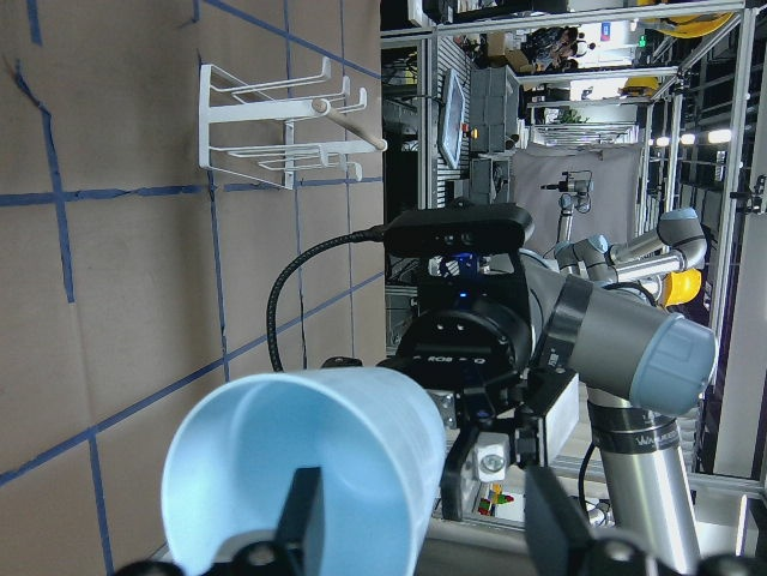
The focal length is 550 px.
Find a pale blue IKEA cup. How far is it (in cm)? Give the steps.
Pixel: (390, 432)
Opposite edges: (164, 472), (440, 472)
Size in pixels = 440 - 164 = 276 px
True size ≈ 8.1 cm
Depth = focal length × true size / size in pixels = 550 × 8.1 / 276 = 16.1 cm
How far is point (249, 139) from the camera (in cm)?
82.3
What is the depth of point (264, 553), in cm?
10.8
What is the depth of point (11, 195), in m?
0.477
